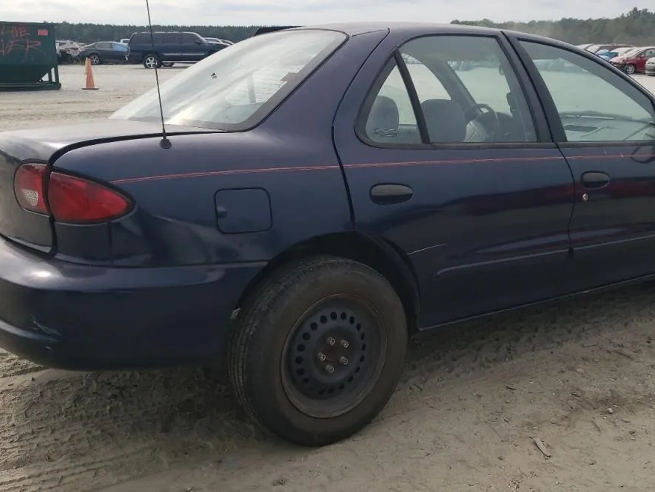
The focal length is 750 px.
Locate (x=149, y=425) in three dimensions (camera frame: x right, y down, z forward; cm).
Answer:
(-71, 72, 307)

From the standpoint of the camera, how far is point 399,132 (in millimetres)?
3044

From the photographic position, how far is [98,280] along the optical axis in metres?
2.46

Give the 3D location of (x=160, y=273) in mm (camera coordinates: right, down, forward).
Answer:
(-549, 90, 2511)

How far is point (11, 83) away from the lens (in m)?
21.1

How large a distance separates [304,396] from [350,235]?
631 mm

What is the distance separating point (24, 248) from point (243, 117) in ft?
3.01

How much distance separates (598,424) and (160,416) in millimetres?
1801

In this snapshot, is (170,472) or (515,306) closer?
(170,472)

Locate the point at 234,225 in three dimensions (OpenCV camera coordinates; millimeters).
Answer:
(-314, -70, 2588)

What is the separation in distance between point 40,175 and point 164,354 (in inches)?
28.7

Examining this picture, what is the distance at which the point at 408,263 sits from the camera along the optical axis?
3.01m

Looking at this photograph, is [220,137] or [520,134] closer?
[220,137]

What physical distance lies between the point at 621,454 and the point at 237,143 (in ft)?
6.07

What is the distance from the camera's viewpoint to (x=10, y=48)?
67.2ft

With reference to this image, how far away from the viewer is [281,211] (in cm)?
266

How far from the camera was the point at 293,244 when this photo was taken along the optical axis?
106 inches

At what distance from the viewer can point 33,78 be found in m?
21.3

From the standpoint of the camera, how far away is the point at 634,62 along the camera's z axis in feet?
112

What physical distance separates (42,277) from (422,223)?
1399 mm
